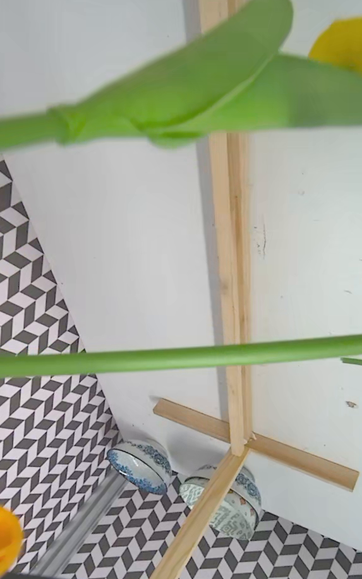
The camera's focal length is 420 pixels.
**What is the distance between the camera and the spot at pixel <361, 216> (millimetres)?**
332 mm.

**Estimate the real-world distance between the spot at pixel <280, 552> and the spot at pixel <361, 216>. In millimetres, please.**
600 mm.

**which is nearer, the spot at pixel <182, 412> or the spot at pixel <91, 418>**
The spot at pixel <182, 412>.

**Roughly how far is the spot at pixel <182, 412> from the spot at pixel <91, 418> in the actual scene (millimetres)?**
190 mm.

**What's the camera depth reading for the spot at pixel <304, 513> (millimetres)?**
599 mm.

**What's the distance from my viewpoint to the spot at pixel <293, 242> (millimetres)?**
368 mm.

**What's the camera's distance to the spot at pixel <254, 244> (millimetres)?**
386 mm.

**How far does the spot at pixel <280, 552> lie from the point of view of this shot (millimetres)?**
663 mm.

